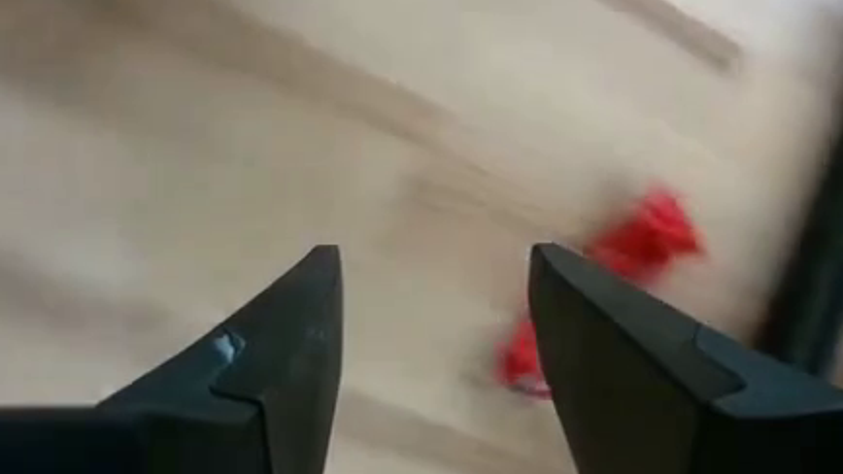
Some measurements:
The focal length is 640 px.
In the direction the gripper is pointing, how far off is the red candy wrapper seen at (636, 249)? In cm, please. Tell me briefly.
Estimated 11.0 centimetres.
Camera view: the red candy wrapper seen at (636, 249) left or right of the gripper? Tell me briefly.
I'm going with right.
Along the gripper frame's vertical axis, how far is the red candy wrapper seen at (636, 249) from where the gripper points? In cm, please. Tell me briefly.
Move the gripper 5.2 centimetres down.
